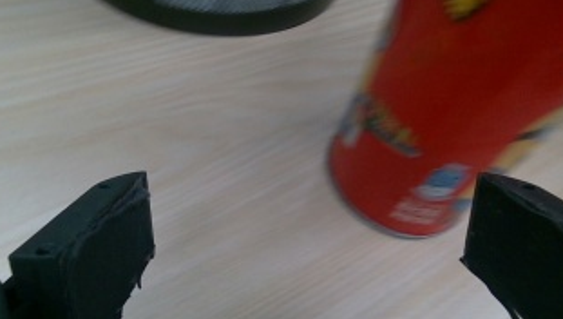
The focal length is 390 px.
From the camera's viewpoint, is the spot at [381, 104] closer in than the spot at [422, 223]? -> yes
